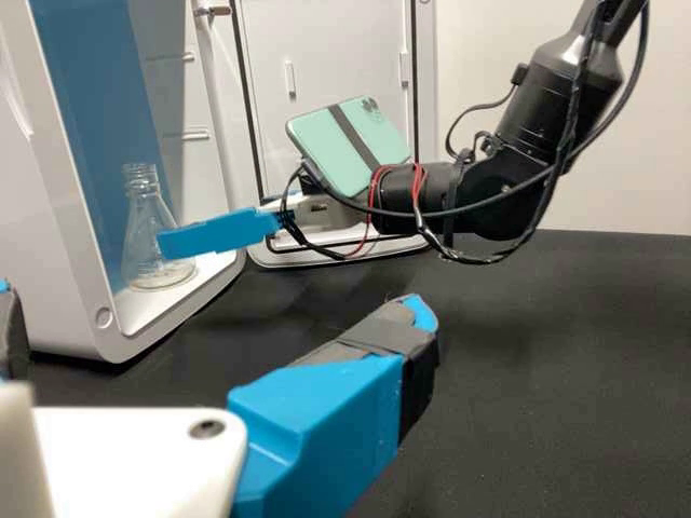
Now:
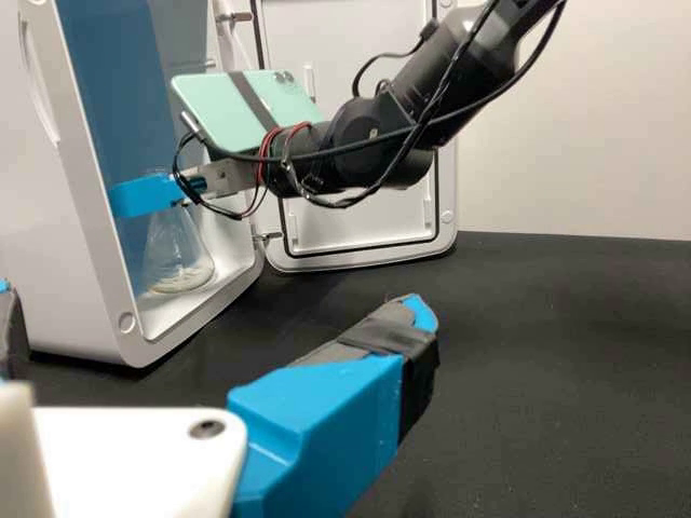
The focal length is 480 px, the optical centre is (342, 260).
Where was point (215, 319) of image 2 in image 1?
[196, 315]
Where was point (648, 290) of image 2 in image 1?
[623, 283]
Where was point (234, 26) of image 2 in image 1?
[213, 20]
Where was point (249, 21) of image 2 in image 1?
[228, 15]
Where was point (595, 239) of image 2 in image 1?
[573, 233]
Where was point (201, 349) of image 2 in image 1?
[181, 344]
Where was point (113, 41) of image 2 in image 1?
[90, 34]
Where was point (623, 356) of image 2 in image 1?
[597, 346]
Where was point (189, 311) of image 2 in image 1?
[169, 306]
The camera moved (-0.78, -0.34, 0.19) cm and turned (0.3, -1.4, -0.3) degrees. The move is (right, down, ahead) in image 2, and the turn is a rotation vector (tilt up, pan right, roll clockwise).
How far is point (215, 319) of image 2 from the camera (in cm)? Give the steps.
Match in image 1: (196, 315)
Lens distortion: small
Corrected for the turn = (196, 315) rotated by (-0.3, 1.4, 0.3) degrees = (208, 316)
Parallax in x = 208 - 215 = -7 px, too small to triangulate
Depth by eye ≈ 54.3 cm
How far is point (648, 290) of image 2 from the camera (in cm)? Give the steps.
Match in image 1: (623, 283)
Lens distortion: small
Corrected for the turn = (623, 283) rotated by (-0.3, 1.4, 0.3) degrees = (639, 287)
Parallax in x = 639 - 648 = -9 px, too small to triangulate
Depth by eye ≈ 52.3 cm
